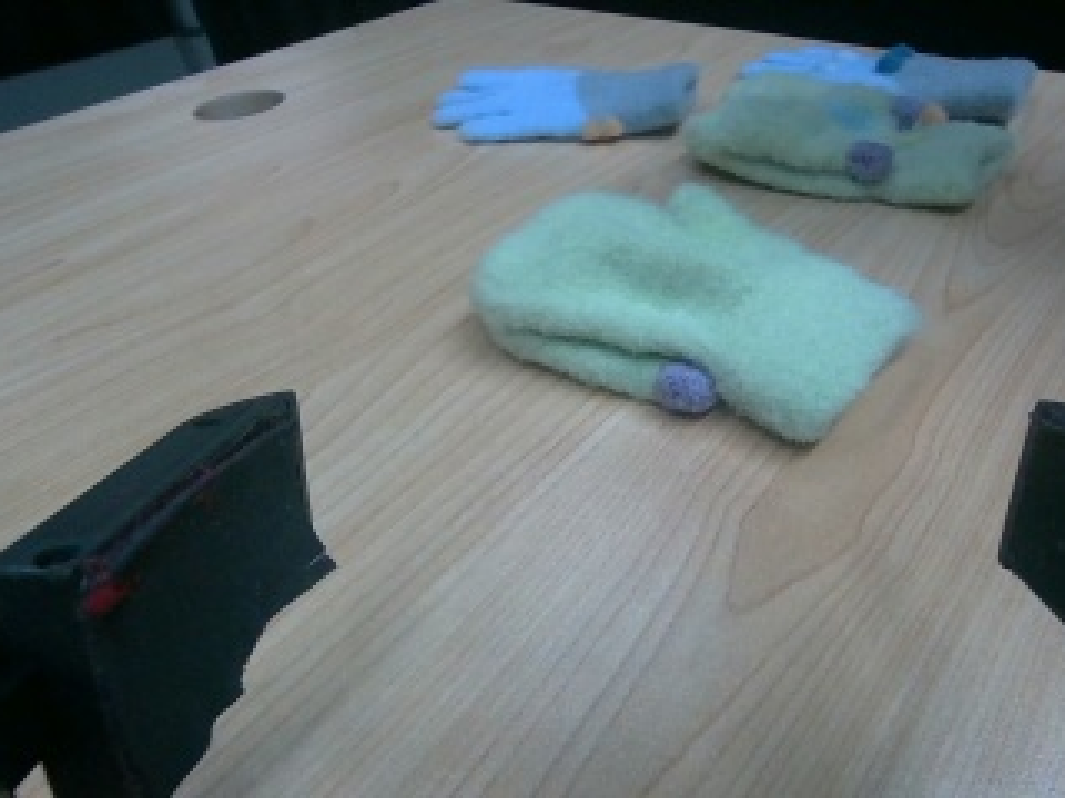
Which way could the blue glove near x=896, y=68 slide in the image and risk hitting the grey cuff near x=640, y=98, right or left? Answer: Left
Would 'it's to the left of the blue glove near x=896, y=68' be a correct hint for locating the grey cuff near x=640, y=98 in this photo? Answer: Yes
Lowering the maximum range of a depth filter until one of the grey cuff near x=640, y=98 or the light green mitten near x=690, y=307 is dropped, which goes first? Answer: The grey cuff
